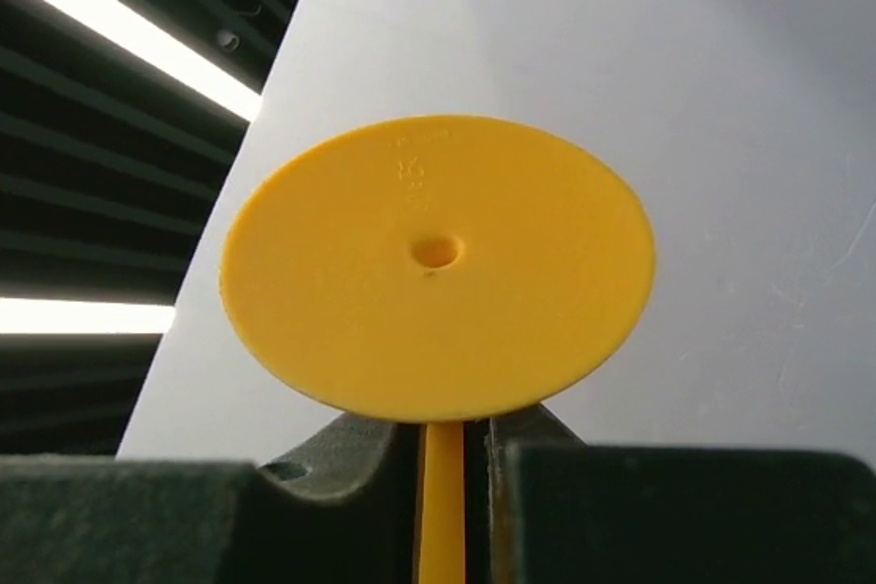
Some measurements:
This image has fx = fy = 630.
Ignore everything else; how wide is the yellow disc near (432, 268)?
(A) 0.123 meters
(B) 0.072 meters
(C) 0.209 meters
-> (B) 0.072 meters
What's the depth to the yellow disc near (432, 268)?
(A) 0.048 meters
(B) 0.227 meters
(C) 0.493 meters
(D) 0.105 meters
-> (D) 0.105 meters
